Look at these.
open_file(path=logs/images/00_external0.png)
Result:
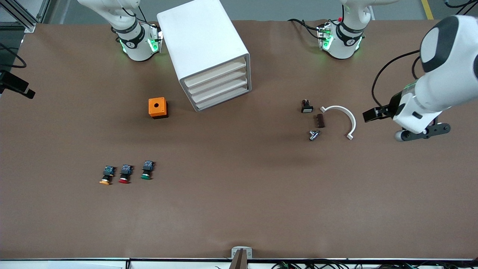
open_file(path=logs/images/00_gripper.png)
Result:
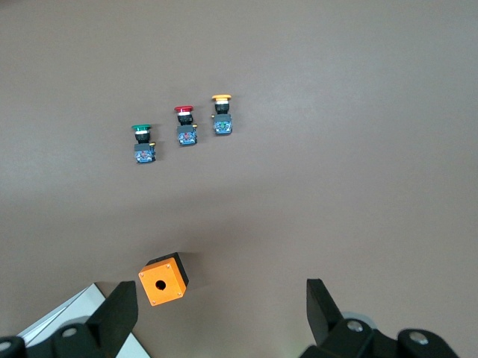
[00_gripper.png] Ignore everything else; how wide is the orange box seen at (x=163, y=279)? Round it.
The real-world width of the orange box seen at (x=163, y=279) is close to 8 centimeters.

